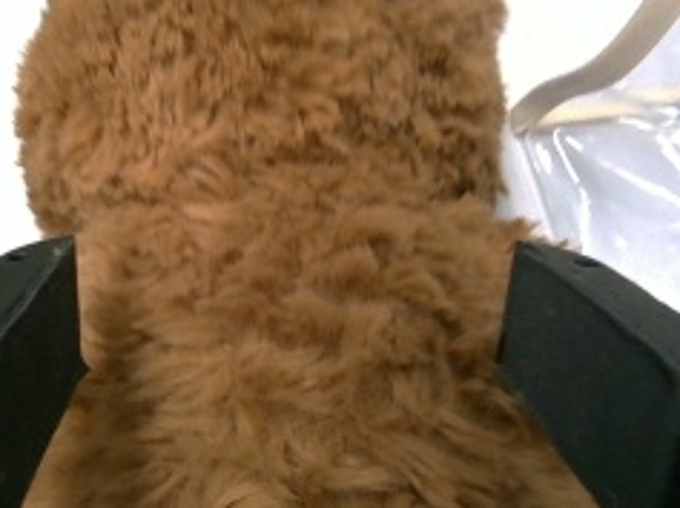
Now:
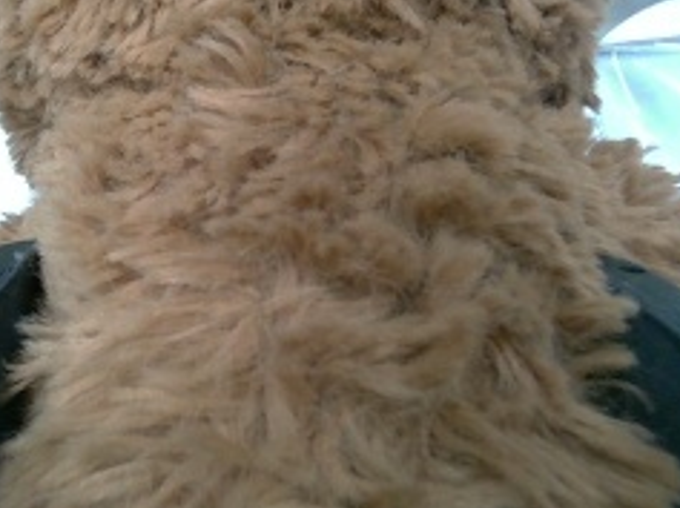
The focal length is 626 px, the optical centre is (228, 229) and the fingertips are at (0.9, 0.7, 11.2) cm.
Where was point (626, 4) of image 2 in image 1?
[547, 100]
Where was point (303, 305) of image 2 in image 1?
[261, 355]
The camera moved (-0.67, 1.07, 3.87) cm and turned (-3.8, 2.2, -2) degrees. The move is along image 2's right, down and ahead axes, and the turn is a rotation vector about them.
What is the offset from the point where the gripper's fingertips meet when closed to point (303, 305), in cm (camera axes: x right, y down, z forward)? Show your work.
Match in image 1: (261, 355)
Lens distortion: small
With the camera's turn undone = (261, 355) rotated by (3.8, -2.2, 2) degrees = (233, 313)
Shift in x = 233 - 303 = -70 px
Pixels from centre = 233 - 228 = 5 px
Depth = (focal length · move right - pixels from centre · move ahead) / shift = (626 · (-0.67) - 5 · 3.87) / (-70) = (-419.42 - 19.35) / (-70) = -438.77 / (-70) = 6.3 cm
Right of the camera = (x - centre x) · depth / focal length = (303 - 228) · 6.3 / 626 = 0.8 cm
Down from the camera = (y - centre y) · depth / focal length = (305 - 229) · 6.3 / 626 = 0.8 cm
From the fingertips = (right, down, depth) - fingertips = (0.8, 0.8, 6.3) - (0.9, 0.7, 11.2) = (-0.1, 0.1, -4.9) cm
If I closed now, would that point be between the fingertips? maybe
